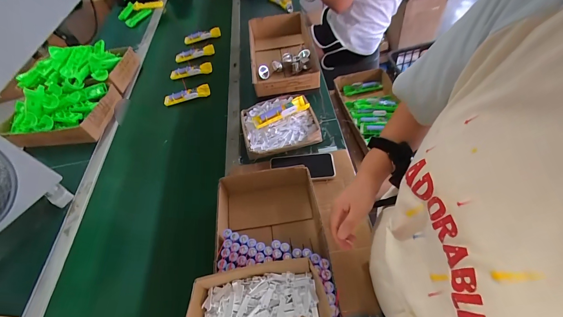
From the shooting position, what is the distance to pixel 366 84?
43.47 inches

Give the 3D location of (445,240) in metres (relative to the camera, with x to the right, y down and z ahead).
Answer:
(0.154, 0.077, 0.245)

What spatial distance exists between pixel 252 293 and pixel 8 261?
0.720 meters

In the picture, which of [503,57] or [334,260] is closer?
[503,57]

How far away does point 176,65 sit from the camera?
1.081 m

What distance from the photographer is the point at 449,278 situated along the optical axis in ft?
0.818

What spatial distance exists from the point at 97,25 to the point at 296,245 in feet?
5.178

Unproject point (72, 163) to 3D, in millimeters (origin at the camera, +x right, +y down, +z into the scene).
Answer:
(-673, 17, 846)

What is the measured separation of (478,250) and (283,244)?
352mm

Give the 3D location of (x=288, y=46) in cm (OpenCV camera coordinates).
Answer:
(2.8, -43.9, 102.8)

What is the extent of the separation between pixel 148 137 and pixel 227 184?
0.611m

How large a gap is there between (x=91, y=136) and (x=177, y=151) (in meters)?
0.338

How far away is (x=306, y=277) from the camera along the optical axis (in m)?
0.448

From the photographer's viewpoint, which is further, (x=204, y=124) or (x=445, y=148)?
(x=204, y=124)

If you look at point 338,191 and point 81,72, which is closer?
point 338,191

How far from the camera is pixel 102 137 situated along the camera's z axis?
893 mm

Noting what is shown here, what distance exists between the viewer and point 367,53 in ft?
4.106

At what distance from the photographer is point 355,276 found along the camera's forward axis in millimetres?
541

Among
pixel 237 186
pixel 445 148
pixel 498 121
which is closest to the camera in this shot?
pixel 498 121

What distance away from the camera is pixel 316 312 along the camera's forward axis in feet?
1.372

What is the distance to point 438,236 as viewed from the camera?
0.847 feet

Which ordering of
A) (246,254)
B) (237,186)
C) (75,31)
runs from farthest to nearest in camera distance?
(75,31) > (237,186) > (246,254)

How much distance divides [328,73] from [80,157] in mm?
1075
